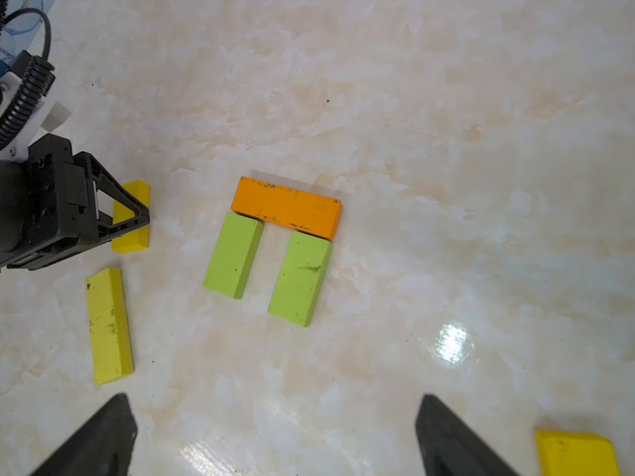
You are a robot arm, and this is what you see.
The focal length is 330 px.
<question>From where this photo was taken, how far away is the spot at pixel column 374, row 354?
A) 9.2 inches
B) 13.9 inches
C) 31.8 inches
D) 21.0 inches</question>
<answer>A</answer>
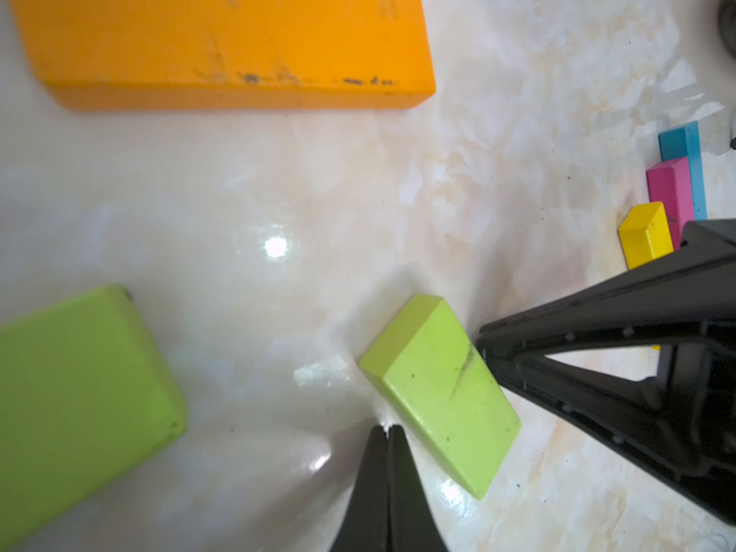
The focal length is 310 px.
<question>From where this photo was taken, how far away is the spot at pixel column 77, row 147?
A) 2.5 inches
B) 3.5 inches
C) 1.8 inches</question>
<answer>A</answer>
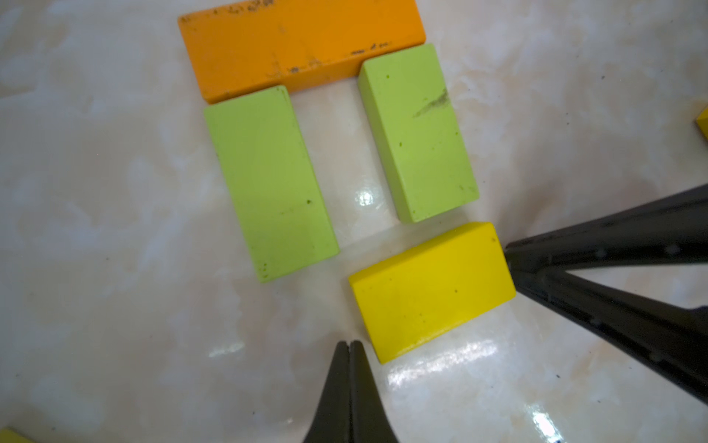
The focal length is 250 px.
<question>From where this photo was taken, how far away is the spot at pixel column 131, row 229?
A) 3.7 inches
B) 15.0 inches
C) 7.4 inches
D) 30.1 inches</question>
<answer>A</answer>
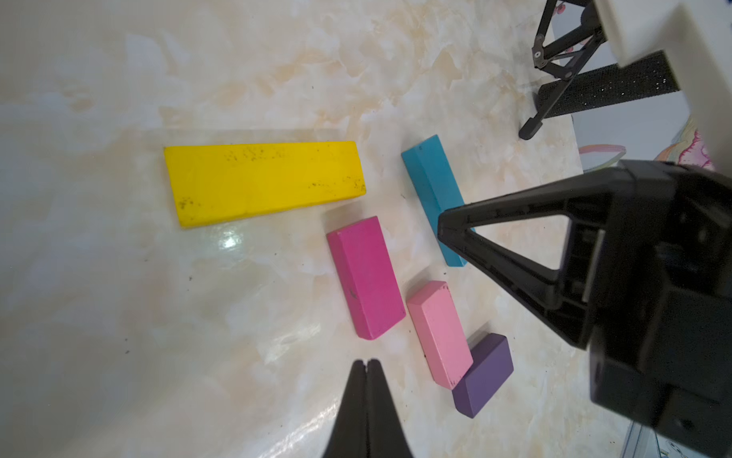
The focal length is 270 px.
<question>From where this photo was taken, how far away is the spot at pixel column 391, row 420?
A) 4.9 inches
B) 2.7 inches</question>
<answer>B</answer>
